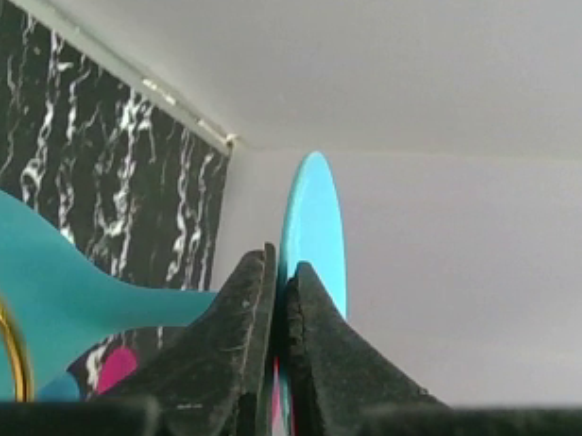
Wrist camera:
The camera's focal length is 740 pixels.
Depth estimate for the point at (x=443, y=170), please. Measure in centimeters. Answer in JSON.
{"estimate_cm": 97.8}

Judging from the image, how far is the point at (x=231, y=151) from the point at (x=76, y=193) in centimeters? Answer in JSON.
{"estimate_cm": 36.7}

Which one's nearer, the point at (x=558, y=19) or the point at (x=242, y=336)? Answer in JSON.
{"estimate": "point at (x=242, y=336)"}

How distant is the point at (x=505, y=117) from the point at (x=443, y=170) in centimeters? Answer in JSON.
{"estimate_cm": 15.5}

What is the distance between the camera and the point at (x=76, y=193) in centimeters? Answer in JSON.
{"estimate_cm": 69.8}

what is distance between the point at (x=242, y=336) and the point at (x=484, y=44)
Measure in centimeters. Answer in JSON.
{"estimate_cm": 63.7}

